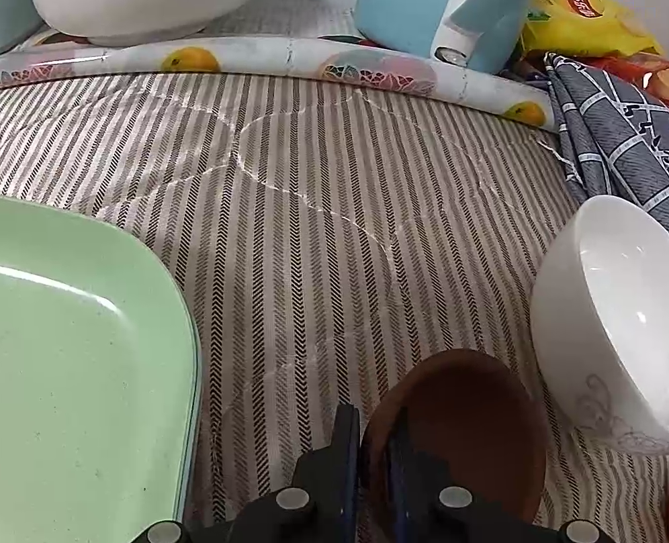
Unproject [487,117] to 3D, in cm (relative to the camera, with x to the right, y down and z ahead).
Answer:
(11.5, -12.2, 29.0)

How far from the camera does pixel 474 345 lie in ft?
0.570

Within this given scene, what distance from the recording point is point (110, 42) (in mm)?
219

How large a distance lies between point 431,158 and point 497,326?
0.114 m

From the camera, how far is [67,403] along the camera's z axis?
110mm

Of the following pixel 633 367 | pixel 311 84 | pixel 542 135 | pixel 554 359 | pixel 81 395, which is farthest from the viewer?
pixel 542 135

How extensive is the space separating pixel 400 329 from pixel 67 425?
0.436 ft

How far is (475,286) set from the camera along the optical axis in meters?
0.190

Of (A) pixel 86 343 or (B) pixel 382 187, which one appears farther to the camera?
(B) pixel 382 187

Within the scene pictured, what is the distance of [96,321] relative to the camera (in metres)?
0.123

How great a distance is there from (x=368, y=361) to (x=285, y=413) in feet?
0.128

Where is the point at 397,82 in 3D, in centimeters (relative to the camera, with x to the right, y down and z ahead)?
(4.0, -13.1, 26.0)

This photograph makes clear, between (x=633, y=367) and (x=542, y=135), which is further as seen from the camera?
(x=542, y=135)

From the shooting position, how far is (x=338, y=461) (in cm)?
8.8

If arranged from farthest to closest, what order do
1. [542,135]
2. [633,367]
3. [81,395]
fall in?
1. [542,135]
2. [633,367]
3. [81,395]

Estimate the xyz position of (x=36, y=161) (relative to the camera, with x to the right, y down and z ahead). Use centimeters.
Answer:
(-16.5, -6.5, 17.9)

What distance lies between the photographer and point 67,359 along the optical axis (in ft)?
0.381

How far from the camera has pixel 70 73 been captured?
0.703 feet

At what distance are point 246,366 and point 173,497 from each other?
0.209 ft

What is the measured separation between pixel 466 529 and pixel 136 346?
0.108 meters

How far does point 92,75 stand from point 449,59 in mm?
258

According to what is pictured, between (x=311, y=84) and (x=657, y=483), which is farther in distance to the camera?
(x=311, y=84)

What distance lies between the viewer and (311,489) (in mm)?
80
